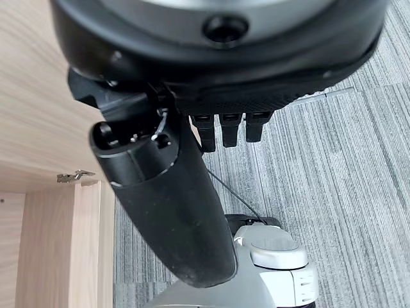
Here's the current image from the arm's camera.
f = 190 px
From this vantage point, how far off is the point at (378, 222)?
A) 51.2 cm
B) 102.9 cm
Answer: A
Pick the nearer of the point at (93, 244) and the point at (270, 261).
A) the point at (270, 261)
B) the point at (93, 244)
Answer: A
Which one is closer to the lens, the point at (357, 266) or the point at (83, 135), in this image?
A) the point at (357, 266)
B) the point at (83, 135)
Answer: B
